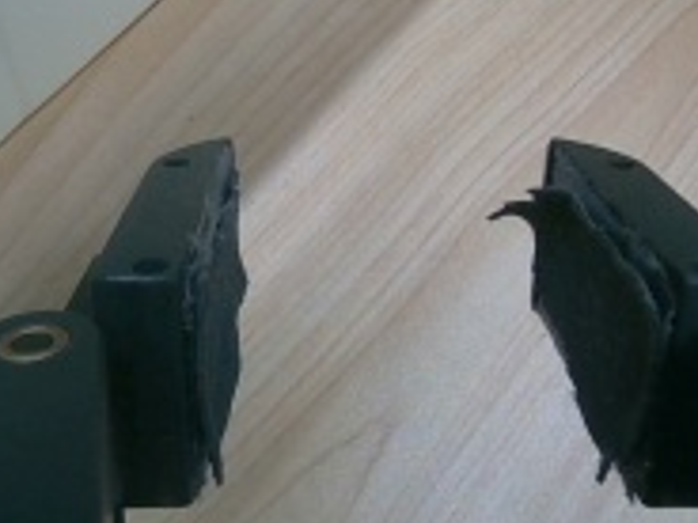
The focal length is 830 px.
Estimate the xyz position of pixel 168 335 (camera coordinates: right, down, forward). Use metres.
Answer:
(-0.017, 0.007, 0.079)

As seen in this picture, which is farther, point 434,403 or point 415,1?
point 415,1

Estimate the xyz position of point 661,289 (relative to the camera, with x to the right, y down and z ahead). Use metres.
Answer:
(0.030, 0.003, 0.079)

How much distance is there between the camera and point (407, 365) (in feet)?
0.525

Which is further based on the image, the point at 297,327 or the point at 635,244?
the point at 297,327

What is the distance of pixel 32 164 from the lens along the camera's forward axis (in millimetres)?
158

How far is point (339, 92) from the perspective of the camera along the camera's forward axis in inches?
6.87

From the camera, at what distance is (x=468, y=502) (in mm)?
155

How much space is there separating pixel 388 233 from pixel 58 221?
0.065m

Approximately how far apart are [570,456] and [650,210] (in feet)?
0.275

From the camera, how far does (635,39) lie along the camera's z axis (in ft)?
0.628

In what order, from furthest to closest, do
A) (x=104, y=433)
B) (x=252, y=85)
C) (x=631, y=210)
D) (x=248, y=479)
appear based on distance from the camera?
(x=252, y=85) → (x=248, y=479) → (x=631, y=210) → (x=104, y=433)

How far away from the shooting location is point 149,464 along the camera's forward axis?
0.083 metres

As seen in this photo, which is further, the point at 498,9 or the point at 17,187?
the point at 498,9

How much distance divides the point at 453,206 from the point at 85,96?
0.078 m

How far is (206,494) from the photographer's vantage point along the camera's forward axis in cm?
14.7

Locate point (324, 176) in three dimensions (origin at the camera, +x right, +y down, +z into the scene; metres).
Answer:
(-0.005, -0.018, 0.168)

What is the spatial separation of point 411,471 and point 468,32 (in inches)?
3.81

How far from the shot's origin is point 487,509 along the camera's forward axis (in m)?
0.155

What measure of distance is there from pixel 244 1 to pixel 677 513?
13.6 centimetres

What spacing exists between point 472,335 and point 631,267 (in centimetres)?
8.1

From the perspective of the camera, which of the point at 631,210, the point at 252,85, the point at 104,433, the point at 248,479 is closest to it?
the point at 104,433

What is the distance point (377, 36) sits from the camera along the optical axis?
0.180 m
